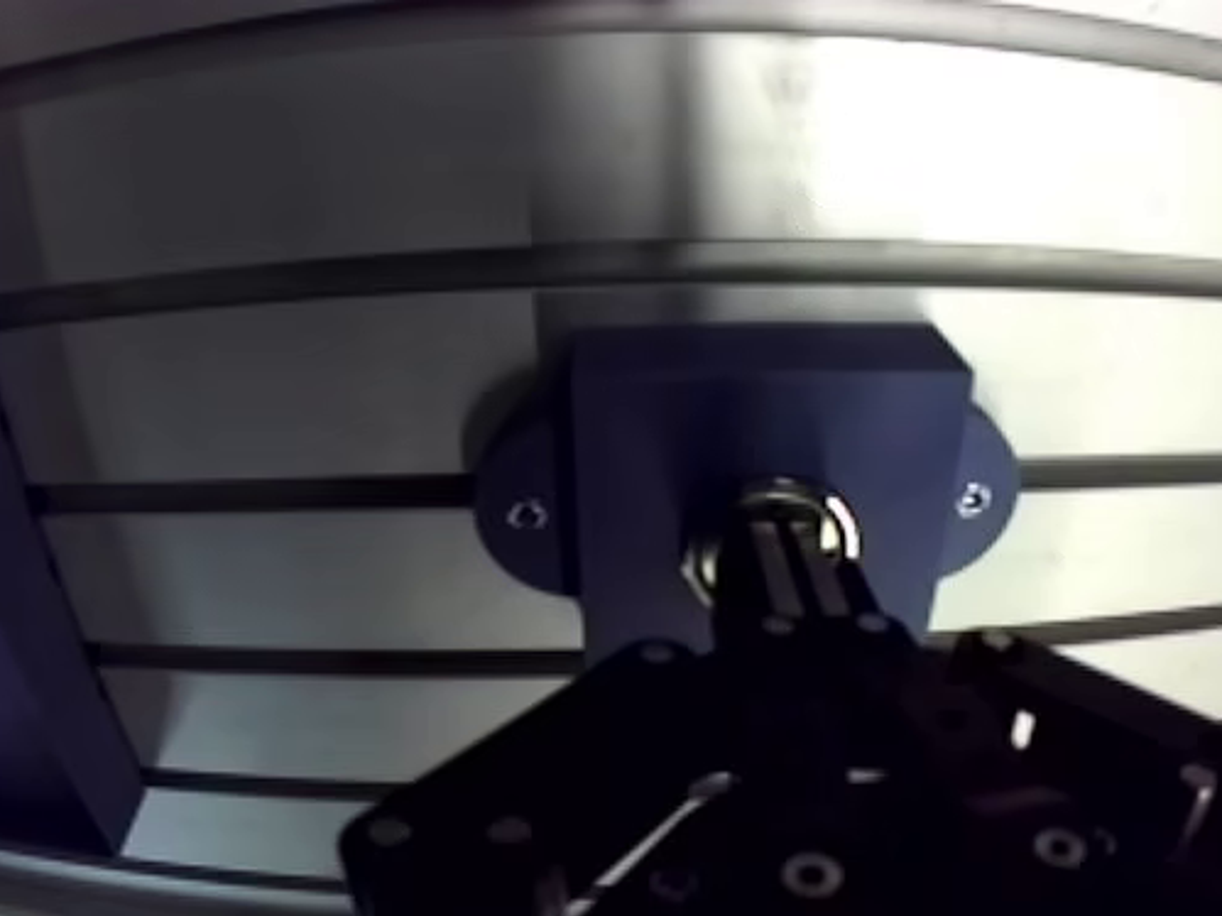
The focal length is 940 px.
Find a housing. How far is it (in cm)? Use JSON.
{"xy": [645, 429], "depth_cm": 17.1}
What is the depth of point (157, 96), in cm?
15.9
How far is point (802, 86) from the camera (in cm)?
16.1
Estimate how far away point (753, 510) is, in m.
0.176
